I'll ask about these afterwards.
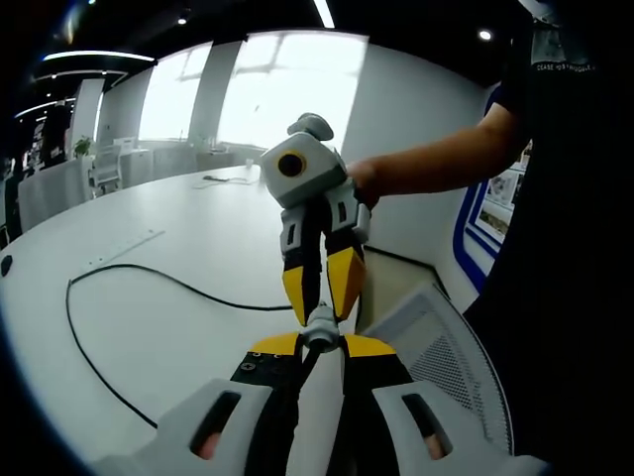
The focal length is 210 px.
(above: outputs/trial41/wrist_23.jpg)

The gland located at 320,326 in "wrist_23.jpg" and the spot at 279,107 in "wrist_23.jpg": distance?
286 cm
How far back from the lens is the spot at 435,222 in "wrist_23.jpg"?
229 cm
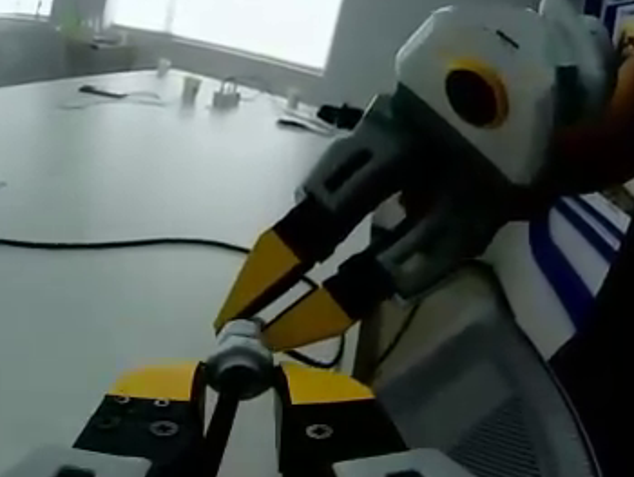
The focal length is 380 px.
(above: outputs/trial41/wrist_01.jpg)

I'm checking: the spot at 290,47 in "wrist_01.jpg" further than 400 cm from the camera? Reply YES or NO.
NO
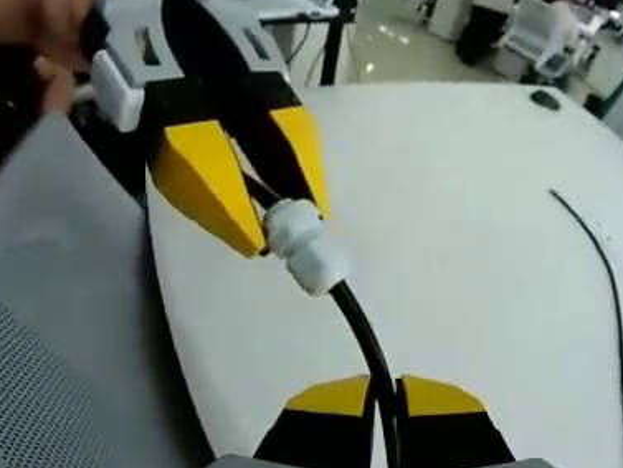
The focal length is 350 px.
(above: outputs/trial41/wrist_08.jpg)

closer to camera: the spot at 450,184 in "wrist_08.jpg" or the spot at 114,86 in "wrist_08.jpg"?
the spot at 114,86 in "wrist_08.jpg"
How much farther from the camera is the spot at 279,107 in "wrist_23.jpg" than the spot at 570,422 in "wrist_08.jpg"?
206 cm
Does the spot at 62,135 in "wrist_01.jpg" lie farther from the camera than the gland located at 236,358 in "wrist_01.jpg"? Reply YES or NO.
YES
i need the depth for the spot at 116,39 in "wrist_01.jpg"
229 cm
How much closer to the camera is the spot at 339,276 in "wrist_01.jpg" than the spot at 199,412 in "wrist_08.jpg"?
8 cm
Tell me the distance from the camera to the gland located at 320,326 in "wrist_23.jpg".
11 cm
